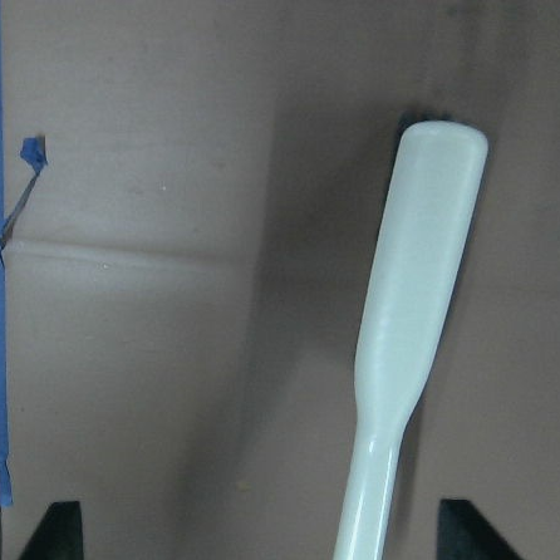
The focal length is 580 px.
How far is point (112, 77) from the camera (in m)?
0.324
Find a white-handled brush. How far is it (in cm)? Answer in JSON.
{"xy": [440, 160], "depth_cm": 25.8}
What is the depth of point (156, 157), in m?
0.333
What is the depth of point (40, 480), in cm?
40.4
